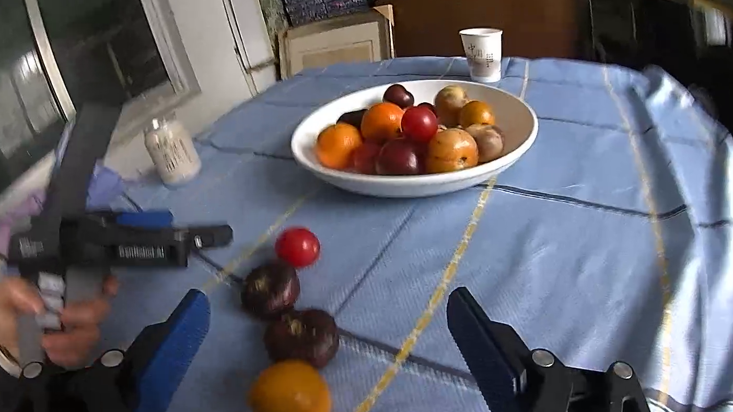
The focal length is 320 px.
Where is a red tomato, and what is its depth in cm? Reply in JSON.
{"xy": [298, 246], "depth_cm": 22.1}
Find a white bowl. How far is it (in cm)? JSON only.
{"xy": [411, 188], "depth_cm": 22.8}
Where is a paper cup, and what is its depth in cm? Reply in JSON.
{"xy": [482, 55], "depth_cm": 43.1}
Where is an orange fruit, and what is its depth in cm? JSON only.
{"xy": [290, 397], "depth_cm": 12.4}
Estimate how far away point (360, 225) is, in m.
0.257
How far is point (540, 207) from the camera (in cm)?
21.5
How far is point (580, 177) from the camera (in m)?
0.226
